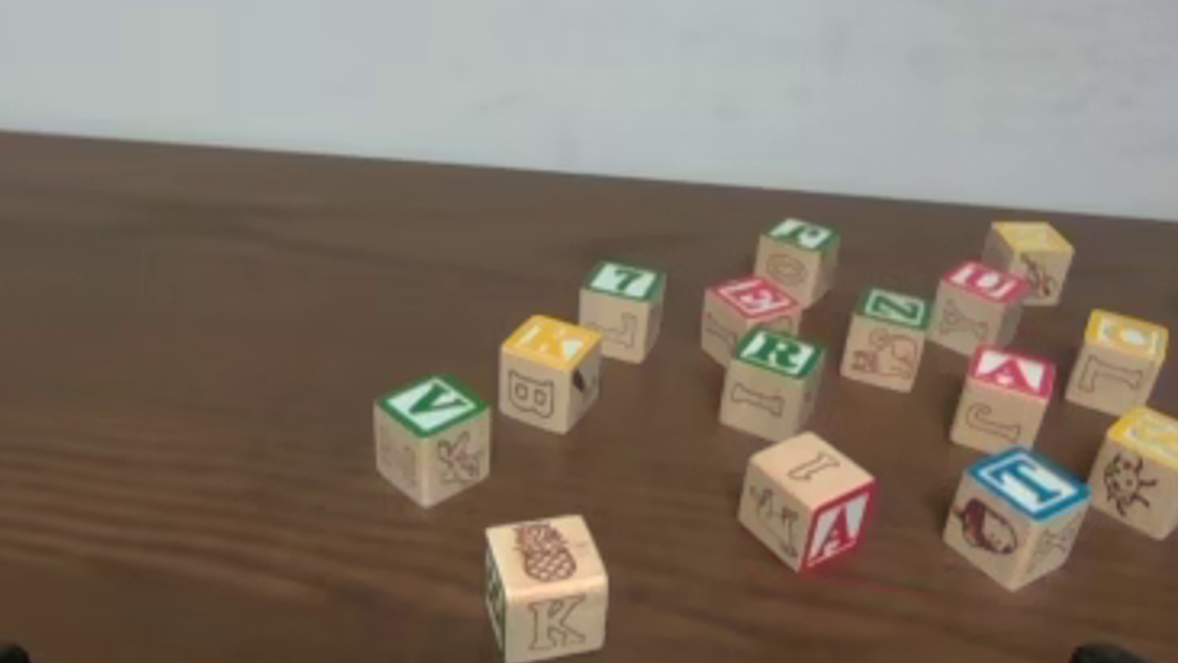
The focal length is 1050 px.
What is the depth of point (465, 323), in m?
0.469
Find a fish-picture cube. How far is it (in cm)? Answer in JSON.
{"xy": [1021, 500], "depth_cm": 33.0}
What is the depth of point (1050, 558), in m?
0.340
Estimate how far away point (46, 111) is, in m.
0.641
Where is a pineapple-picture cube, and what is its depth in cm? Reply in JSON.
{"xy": [548, 580], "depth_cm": 29.4}
